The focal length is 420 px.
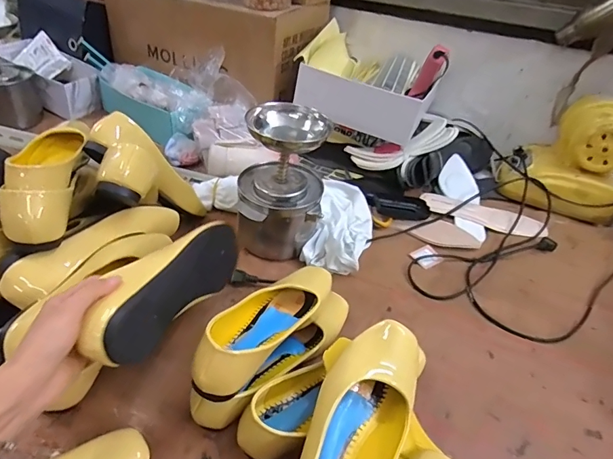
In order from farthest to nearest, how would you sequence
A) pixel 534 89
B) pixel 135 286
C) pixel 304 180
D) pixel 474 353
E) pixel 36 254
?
pixel 534 89, pixel 304 180, pixel 474 353, pixel 36 254, pixel 135 286

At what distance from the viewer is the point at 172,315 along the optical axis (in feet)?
1.359

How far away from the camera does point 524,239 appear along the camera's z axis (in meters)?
0.823

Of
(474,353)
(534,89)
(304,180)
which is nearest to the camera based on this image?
(474,353)

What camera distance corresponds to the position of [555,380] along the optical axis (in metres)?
0.578

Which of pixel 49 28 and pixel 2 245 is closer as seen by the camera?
pixel 2 245

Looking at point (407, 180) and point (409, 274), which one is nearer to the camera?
point (409, 274)

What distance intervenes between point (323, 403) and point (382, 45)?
2.949 feet

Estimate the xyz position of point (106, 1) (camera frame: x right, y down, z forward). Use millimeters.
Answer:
(-501, -570, 1011)

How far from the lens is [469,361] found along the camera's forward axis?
58.2cm

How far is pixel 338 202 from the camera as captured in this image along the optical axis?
78.8cm

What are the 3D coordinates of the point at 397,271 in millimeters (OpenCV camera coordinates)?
(149, 70, 718)

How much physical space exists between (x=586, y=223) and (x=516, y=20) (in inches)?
17.49

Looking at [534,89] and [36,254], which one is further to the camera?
[534,89]

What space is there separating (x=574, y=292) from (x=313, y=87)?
59.5 centimetres

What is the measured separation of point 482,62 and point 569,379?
0.701 metres

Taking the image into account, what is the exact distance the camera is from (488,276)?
734 millimetres

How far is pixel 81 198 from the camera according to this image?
60.7 cm

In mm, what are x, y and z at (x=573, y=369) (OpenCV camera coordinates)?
(357, 190, 599)

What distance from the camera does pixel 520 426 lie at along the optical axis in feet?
1.713

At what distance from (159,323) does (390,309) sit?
363mm

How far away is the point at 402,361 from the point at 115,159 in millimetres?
414

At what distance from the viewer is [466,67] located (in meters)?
0.998
